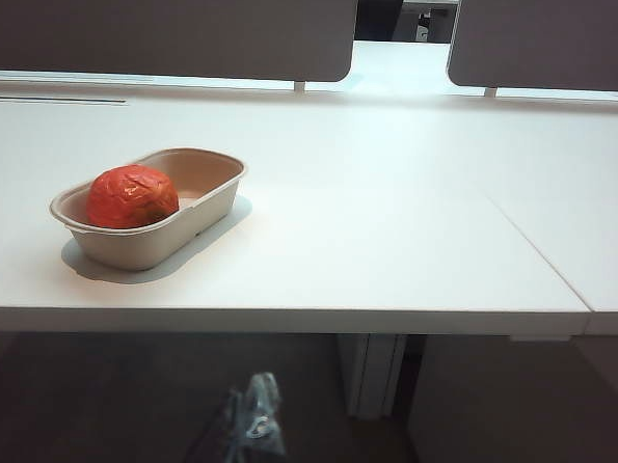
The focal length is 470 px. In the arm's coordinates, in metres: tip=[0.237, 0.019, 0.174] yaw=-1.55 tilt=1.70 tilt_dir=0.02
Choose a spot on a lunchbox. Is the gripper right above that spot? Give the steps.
Lunchbox: pixel (206, 176)
Spot straight below the gripper: below the image
Offset right in the image ~ -0.087 m
Offset up in the image ~ 0.410 m
Image right, in the arm's axes = (cos(yaw), sin(yaw)) = (cos(-1.55), sin(-1.55)) = (0.021, -1.000)
Image up, in the arm's axes = (-sin(yaw), cos(yaw)) = (1.000, 0.021)
Move = offset right * image right + offset up * image up = -0.087 * (0.021, -1.000) + 0.410 * (1.000, 0.021) = (0.408, 0.096) m
Goal = tip + move = (0.237, 0.019) + (0.408, 0.096) = (0.645, 0.115) m
Length of the move = sqrt(0.408**2 + 0.096**2) = 0.419 m
Lined up (within 0.02 m)? 0.419 >= 0.02, so no
